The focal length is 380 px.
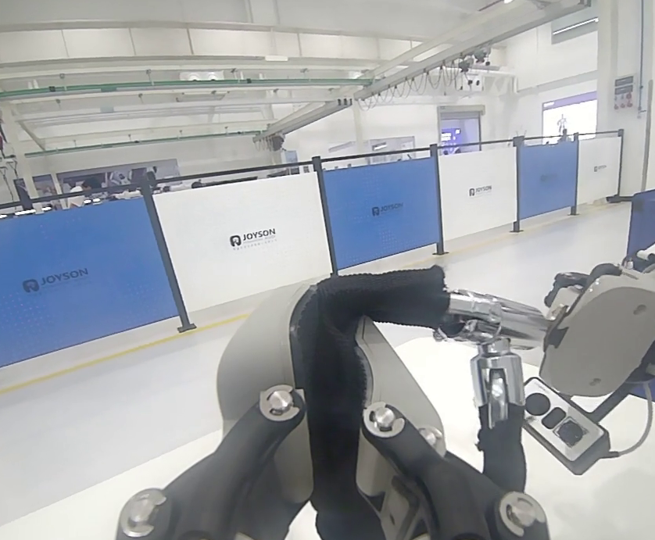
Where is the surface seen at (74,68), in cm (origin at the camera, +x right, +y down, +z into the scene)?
(-365.1, -290.8, 568.0)

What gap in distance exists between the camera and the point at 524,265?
3.509 meters

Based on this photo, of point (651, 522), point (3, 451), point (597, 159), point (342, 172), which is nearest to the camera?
point (651, 522)

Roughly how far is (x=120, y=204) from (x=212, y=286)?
0.914 metres

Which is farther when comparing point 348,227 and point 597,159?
point 597,159

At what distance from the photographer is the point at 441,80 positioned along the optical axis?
6.956 metres

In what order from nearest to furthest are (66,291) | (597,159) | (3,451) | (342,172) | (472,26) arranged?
(3,451), (66,291), (342,172), (597,159), (472,26)

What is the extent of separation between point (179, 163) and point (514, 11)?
5.799m

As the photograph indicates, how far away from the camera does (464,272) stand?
360.8 centimetres

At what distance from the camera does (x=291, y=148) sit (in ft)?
22.699

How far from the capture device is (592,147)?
508.1 cm

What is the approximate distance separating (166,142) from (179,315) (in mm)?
4505

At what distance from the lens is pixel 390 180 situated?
383.3 centimetres

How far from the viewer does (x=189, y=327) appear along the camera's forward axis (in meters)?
3.201

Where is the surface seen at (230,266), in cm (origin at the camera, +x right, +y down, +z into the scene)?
(-83.7, -2.4, 327.8)

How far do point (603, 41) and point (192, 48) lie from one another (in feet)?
19.533

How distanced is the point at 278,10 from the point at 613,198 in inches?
228.29

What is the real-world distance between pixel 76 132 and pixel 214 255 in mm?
4750

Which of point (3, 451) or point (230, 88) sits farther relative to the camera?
point (230, 88)

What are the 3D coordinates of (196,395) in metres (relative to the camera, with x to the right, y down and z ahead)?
(-0.735, 0.699, 2.024)

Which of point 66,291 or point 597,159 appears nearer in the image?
point 66,291

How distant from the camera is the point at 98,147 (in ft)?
20.512

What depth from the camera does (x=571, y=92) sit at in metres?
6.583
